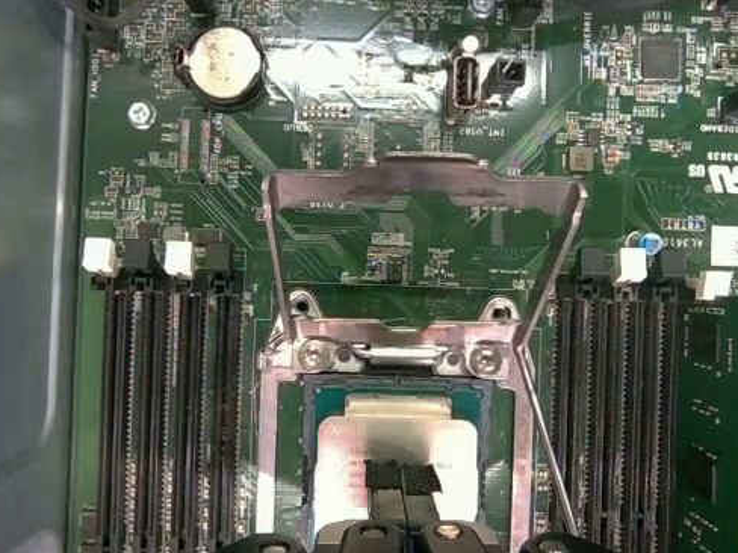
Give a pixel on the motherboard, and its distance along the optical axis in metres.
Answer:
[339,135], 0.170 metres

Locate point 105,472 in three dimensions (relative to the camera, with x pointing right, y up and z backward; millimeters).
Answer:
(-74, -55, -167)

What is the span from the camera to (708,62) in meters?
0.171

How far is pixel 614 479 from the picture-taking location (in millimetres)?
169

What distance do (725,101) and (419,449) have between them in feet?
0.434

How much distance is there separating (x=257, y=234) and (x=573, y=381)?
0.099 m

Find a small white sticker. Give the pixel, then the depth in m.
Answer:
(734, 247), 0.172 m

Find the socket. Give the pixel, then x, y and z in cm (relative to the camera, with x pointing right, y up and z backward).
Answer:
(285, 452), at (-2.3, -4.9, -16.8)

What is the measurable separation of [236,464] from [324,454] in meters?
0.027

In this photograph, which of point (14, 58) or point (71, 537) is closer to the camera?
point (14, 58)

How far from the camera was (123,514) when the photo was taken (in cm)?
16.8

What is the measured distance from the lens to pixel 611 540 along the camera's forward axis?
169mm

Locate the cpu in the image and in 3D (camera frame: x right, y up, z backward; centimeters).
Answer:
(406, 432), at (1.0, -4.2, -16.3)

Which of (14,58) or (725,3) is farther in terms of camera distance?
(725,3)

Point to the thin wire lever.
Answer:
(540, 422)

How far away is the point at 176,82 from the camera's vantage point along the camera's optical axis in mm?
169

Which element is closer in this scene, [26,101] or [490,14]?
[26,101]

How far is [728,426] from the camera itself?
144 mm

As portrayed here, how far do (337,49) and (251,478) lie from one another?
124 millimetres

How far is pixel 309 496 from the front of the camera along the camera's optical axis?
0.165 metres

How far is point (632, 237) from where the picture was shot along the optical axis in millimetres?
170

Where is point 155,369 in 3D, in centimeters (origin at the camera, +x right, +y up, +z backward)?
(-6.0, -2.6, -16.7)

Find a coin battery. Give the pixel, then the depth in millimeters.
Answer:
[224,61], 163 millimeters
